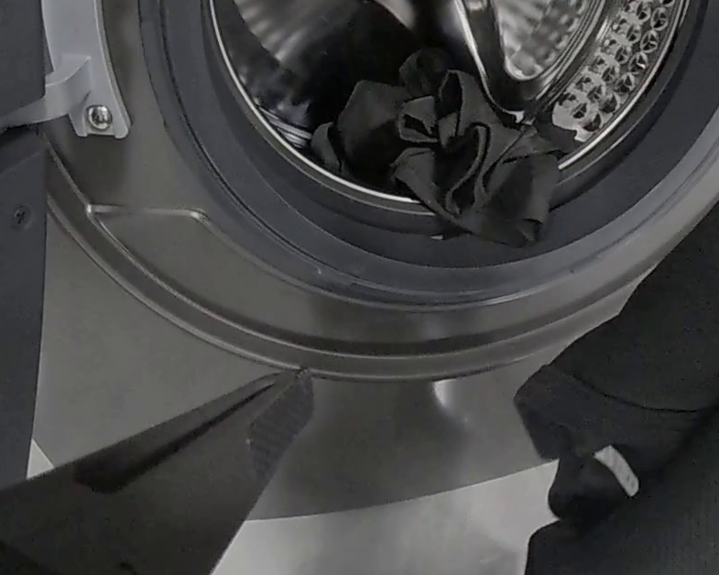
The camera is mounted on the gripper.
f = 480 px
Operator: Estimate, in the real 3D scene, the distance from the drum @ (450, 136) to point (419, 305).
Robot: 136mm
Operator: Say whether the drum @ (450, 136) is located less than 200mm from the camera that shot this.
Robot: no
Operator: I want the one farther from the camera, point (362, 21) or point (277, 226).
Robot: point (362, 21)
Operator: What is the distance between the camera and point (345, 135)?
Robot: 415mm
